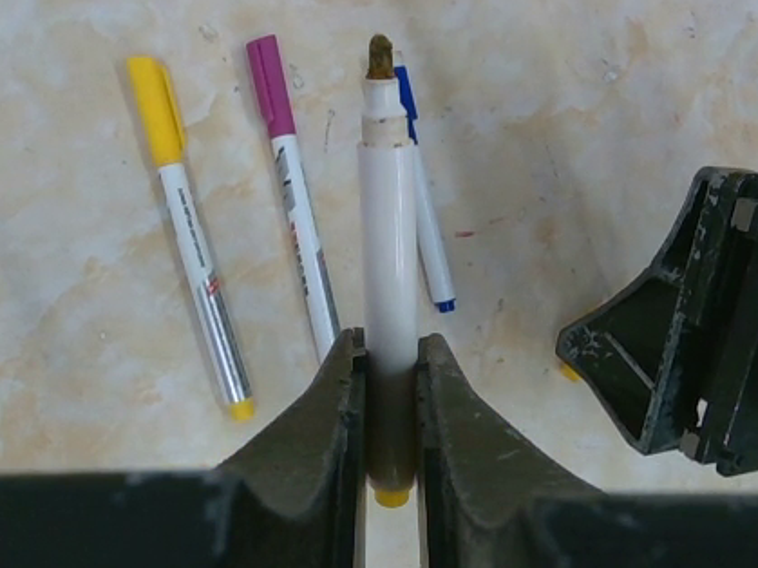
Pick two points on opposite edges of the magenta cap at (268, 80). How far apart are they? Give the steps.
Actual span: about 3.8 cm
Opposite edges: (260, 39), (280, 134)
Apparent span = sqrt((280 - 260)^2 + (134 - 39)^2) = 97 px
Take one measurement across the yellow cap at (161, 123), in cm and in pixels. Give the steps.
Actual span: about 4.0 cm
Opposite edges: (145, 57), (171, 162)
Apparent span = sqrt((171 - 145)^2 + (162 - 57)^2) = 108 px
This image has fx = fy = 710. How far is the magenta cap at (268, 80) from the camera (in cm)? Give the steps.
Distance from the camera = focal length * actual span / apparent span = 710 * 3.8 / 97 = 27.8 cm
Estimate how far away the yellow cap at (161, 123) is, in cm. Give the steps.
Distance from the camera = focal length * actual span / apparent span = 710 * 4.0 / 108 = 26.3 cm
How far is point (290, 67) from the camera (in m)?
0.290
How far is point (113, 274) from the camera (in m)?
0.262
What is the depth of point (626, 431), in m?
0.255
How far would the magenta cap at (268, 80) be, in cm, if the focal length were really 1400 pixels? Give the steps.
Distance from the camera = focal length * actual span / apparent span = 1400 * 3.8 / 97 = 54.8 cm
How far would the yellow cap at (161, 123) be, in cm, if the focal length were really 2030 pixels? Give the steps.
Distance from the camera = focal length * actual span / apparent span = 2030 * 4.0 / 108 = 75.2 cm
